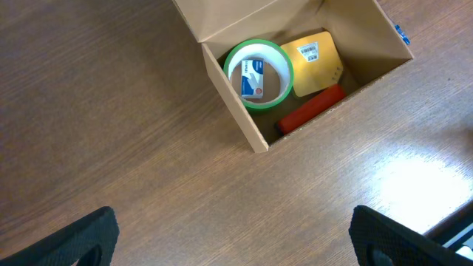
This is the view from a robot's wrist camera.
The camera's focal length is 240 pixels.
### You're trying to reach the green tape roll. Move left or right? Answer in a sentence.
The green tape roll is positioned to the gripper's right.

### Up or down in the image to point at the green tape roll? Answer in a sentence.
To be aimed dead at the green tape roll, I should move in my camera view up.

### How far in front of the tool tip does the green tape roll sit along the gripper's axis, ignoring sideways offset? Answer in a sentence.
Along where the gripper points, the separation between its tips and the green tape roll is 26.0 cm.

